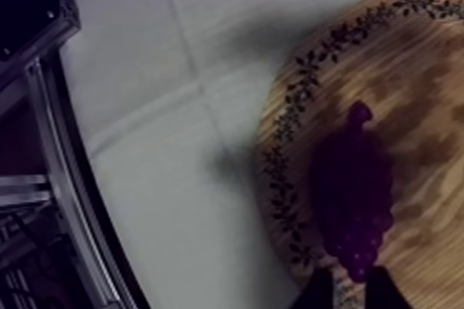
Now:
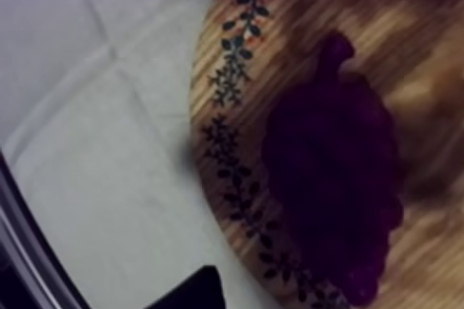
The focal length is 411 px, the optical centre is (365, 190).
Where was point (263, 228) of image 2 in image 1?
[296, 227]
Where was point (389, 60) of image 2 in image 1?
[393, 125]
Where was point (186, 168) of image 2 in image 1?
[246, 179]
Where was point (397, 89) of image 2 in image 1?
[395, 145]
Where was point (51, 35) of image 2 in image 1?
[150, 64]
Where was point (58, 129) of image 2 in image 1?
[144, 135]
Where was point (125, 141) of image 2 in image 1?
[201, 153]
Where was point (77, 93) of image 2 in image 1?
[166, 111]
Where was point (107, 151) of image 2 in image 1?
[184, 159]
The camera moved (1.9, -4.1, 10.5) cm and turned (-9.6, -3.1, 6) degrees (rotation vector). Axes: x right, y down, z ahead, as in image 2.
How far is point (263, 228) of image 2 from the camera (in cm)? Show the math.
Match in image 1: (296, 227)
Lens distortion: small
Without the rotation = (296, 227) rotated by (9.6, 3.1, -6) degrees = (319, 164)
Disparity in y = 164 − 228 = -64 px
Pixels from centre = 164 − 190 = -26 px
Depth = (focal length × move down − pixels from centre × move ahead) ÷ disparity = (411 × (-4.1) − (-26) × 10.5) ÷ (-64) = (-1685.1 − (-273)) ÷ (-64) = -1412.1 ÷ (-64) = 22.1 cm
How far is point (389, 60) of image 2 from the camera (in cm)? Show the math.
Match in image 1: (393, 125)
Lens distortion: too large to triangulate
Estimated depth ≈ 20.8 cm
